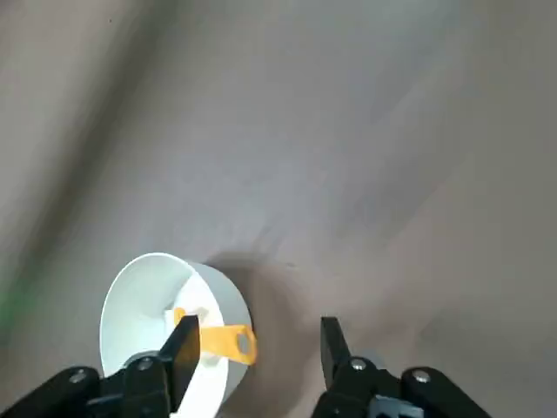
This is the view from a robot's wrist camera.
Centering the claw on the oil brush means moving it 0.027 m to the left and 0.022 m down.
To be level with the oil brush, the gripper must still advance 0.033 m.
